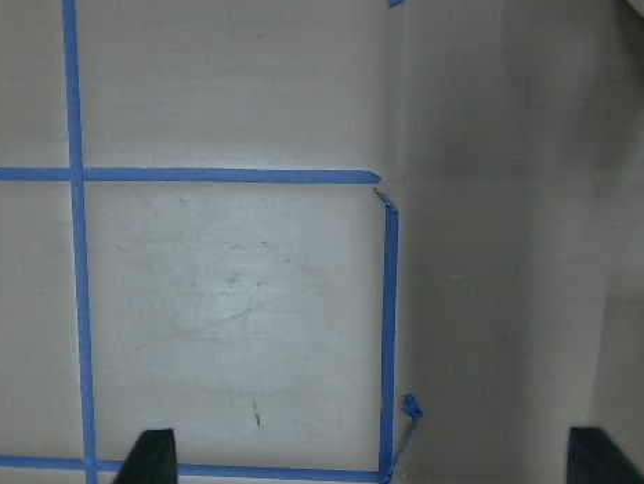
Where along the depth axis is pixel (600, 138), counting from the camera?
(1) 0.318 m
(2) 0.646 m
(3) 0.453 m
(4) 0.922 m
3

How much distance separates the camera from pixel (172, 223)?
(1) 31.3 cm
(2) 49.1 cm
2

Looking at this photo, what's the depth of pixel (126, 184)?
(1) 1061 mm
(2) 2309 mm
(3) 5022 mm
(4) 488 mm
4

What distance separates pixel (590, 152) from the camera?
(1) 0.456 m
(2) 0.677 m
1

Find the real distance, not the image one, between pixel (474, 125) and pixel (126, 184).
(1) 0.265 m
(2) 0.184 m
1

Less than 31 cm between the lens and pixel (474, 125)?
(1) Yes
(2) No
2

